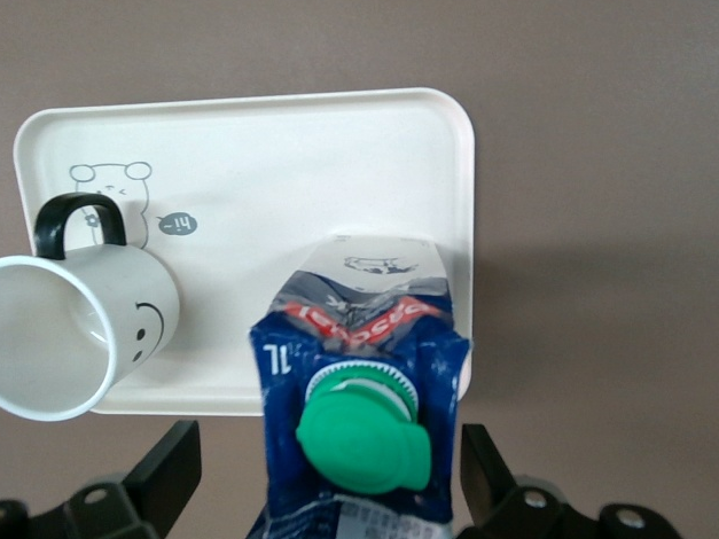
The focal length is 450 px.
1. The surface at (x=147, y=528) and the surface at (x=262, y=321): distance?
5.5 cm
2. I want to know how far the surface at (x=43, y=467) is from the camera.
36.8 cm
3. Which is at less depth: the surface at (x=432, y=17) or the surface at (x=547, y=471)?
the surface at (x=432, y=17)
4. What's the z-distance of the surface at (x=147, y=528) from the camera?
9.3 cm
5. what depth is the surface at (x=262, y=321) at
12.6 cm
